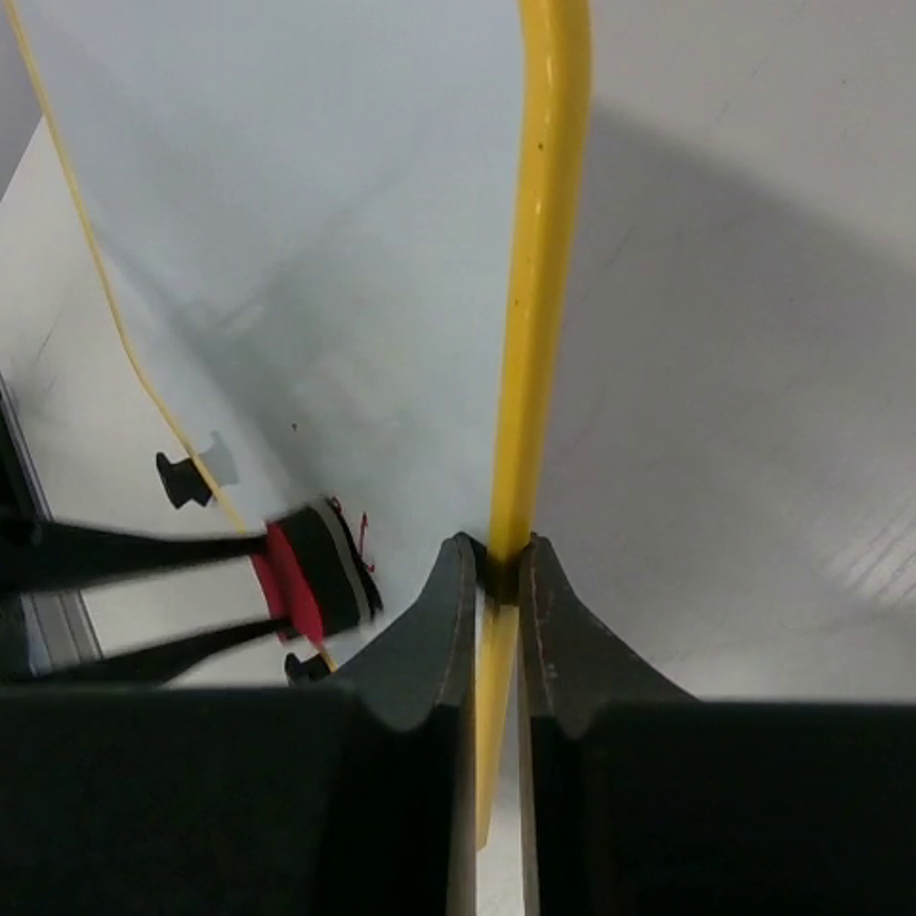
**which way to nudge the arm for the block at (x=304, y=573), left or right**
Left, judging by the image.

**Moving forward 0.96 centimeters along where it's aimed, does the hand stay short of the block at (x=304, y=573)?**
yes

